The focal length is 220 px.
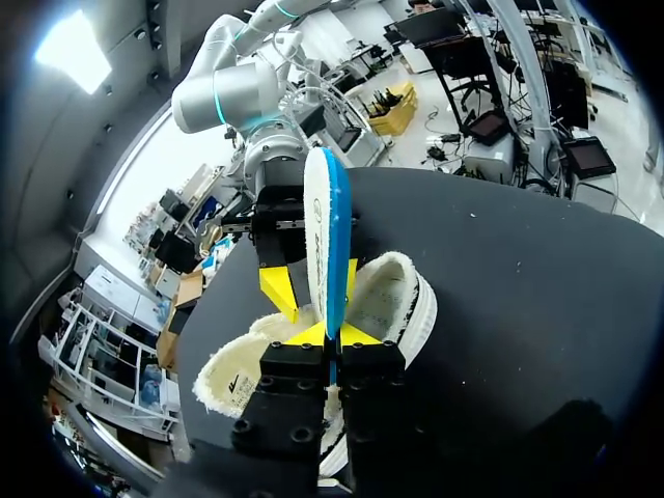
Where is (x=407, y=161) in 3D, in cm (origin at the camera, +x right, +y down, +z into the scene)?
(58.9, -66.3, 161.8)

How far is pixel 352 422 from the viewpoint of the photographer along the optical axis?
0.049 m

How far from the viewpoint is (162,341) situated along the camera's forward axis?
4.079 ft

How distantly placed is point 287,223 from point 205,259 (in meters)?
1.407

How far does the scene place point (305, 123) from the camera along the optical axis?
1.151m

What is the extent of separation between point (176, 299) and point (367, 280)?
155.5 cm

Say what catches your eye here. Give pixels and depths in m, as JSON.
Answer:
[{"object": "insole", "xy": [327, 239], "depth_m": 0.087}]

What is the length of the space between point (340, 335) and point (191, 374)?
1.636 ft

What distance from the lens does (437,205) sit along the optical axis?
0.234m

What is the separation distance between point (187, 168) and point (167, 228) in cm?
128.2

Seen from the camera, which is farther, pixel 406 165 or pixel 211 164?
pixel 211 164

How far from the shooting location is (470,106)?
1.473 metres

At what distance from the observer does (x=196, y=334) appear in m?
0.441

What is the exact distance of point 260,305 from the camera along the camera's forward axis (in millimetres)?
333

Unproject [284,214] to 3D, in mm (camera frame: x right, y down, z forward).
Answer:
(-45, -26, 194)

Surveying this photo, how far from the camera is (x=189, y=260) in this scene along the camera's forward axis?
9.817ft

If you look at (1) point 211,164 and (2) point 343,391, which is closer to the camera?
(2) point 343,391

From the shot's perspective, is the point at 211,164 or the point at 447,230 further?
the point at 211,164
